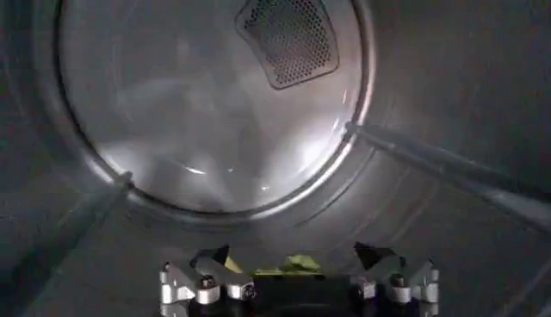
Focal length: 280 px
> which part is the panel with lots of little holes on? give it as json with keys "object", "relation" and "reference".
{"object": "panel with holes", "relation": "on", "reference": "back wall"}
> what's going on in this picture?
it's a view into a round metal drum, like the inside of a dryer, with a gripper along the bottom edge and a bit of something yellow-green by it.
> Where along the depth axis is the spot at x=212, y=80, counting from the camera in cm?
58.8 cm
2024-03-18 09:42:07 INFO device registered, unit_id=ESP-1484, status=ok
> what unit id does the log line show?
the unit id is ESP-1484.
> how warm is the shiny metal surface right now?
i can't tell how warm the metal is from a photo.
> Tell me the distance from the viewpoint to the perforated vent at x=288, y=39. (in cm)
56.2 cm
